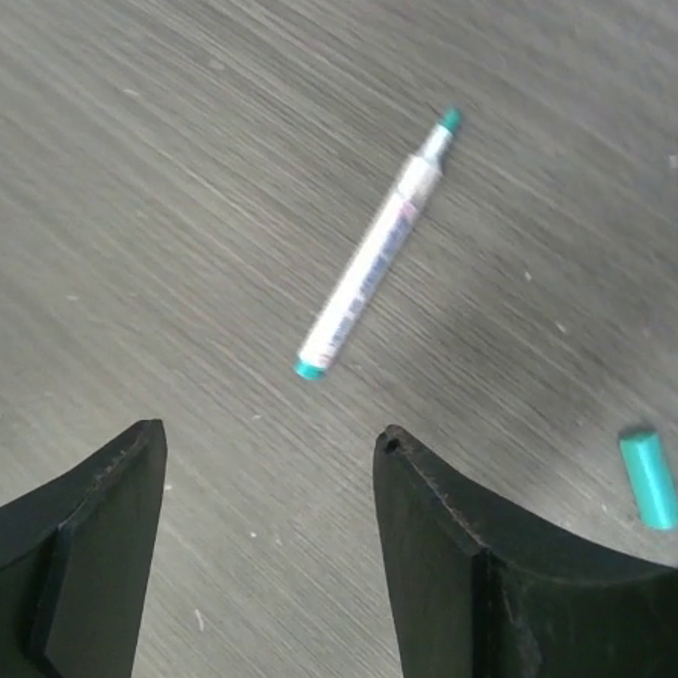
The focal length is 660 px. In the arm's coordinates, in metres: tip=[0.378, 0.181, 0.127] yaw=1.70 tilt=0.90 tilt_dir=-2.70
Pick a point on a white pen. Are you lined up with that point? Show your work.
White pen: at (376, 251)
Going straight down, the gripper lands at: (374, 394)
Offset right in the picture ≈ 0.002 m
Offset up in the picture ≈ 0.054 m
Picture right, in the arm's axes = (cos(yaw), sin(yaw)) = (cos(1.70), sin(1.70)) = (-0.129, 0.992)
Picture up, in the arm's axes = (-sin(yaw), cos(yaw)) = (-0.992, -0.129)
Move = offset right × picture right + offset up × picture up = 0.002 × (-0.129, 0.992) + 0.054 × (-0.992, -0.129) = (-0.054, -0.005) m
Goal = tip + move = (0.378, 0.181) + (-0.054, -0.005) = (0.324, 0.176) m
Length of the move = √((-0.054)² + (-0.005)²) = 0.054 m
Lined up (within 0.02 m)? 0.054 ≥ 0.02, so no
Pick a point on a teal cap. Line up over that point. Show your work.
Teal cap: at (649, 475)
Going straight down, the gripper lands at: (374, 394)
Offset right in the picture ≈ 0.094 m
Offset up in the picture ≈ -0.022 m
Picture right, in the arm's axes = (cos(yaw), sin(yaw)) = (cos(1.70), sin(1.70)) = (-0.129, 0.992)
Picture up, in the arm's axes = (-sin(yaw), cos(yaw)) = (-0.992, -0.129)
Move = offset right × picture right + offset up × picture up = 0.094 × (-0.129, 0.992) + (-0.022) × (-0.992, -0.129) = (0.010, 0.096) m
Goal = tip + move = (0.378, 0.181) + (0.010, 0.096) = (0.388, 0.277) m
Length of the move = √(0.010² + 0.096²) = 0.097 m
Already lined up (within 0.02 m)? 0.097 ≥ 0.02, so no
